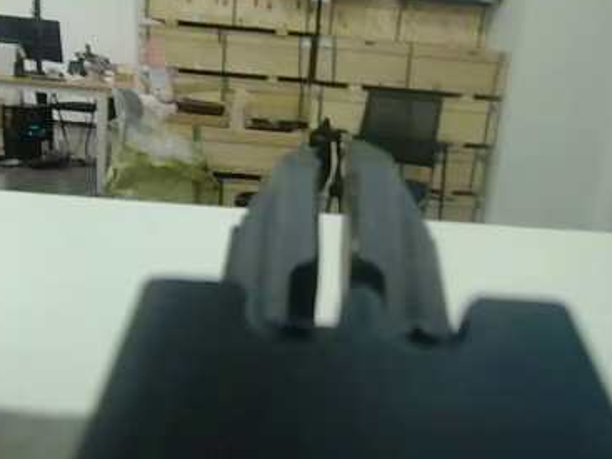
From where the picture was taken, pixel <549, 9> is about 2.268 m away.
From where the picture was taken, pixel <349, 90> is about 2.750 m away.
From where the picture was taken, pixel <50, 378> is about 0.295 m away.
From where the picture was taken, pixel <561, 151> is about 2.470 m away.
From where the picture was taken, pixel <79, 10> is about 4.295 m away.
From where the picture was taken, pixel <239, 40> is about 2.784 m away.
